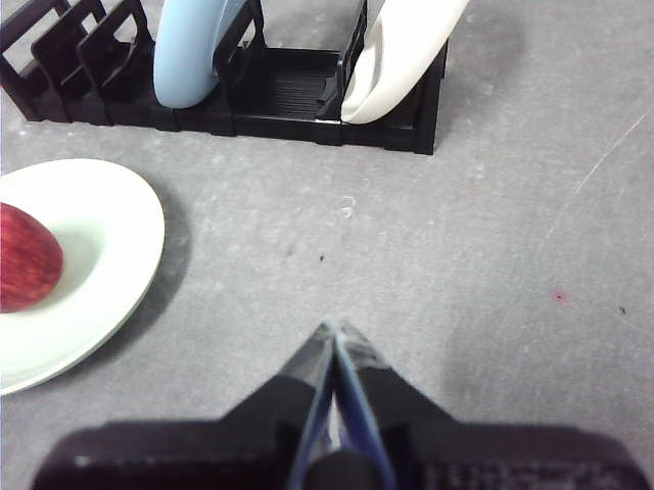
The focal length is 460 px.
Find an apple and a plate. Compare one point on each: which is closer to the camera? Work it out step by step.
Apple: pixel (26, 270), depth ~ 29.2 cm
Plate: pixel (97, 256), depth ~ 35.0 cm
Comparison: 29.2 < 35.0
Answer: apple
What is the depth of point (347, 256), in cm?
33.2
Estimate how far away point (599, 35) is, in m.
0.461
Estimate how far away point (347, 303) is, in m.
0.309
